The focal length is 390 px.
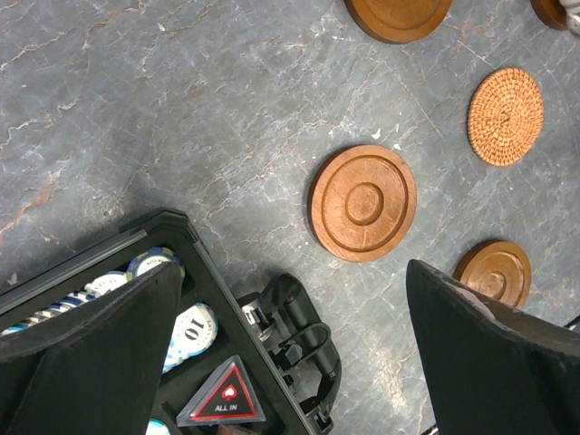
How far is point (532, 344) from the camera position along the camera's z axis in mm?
71

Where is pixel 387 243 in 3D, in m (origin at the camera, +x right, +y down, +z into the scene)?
(0.094, 0.025, 0.375)

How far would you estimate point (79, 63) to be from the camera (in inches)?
10.75

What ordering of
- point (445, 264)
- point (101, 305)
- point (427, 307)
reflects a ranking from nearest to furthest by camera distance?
point (101, 305)
point (427, 307)
point (445, 264)

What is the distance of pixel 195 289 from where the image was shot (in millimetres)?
281

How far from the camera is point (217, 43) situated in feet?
0.983

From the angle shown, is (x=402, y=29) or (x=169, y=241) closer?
(x=169, y=241)

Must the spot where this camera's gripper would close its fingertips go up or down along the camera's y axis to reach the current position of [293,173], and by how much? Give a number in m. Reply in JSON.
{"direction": "up", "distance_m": 0.057}

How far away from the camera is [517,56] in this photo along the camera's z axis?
0.394 metres

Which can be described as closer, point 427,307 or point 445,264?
point 427,307

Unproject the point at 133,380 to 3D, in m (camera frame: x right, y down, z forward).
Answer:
(-0.042, 0.044, 0.106)

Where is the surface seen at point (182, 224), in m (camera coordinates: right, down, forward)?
(-0.073, 0.005, 0.269)

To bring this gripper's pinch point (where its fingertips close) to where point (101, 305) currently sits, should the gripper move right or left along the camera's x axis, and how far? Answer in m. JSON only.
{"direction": "left", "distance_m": 0.048}

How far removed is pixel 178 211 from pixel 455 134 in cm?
27.8

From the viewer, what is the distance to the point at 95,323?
0.089 m

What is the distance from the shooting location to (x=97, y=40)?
27.4 centimetres

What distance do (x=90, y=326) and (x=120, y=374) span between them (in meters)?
0.020

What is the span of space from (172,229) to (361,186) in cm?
17.5

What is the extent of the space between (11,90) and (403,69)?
12.15 inches

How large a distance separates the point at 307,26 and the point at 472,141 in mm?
201

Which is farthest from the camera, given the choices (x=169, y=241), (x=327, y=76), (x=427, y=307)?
(x=327, y=76)

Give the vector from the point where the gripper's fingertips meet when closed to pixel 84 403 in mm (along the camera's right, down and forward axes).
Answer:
(-44, 20, -67)

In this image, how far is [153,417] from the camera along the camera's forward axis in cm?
28.7

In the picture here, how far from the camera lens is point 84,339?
83mm

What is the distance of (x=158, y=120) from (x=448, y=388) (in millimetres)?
267

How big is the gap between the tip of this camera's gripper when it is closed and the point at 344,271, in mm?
237

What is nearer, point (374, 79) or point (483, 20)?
point (374, 79)
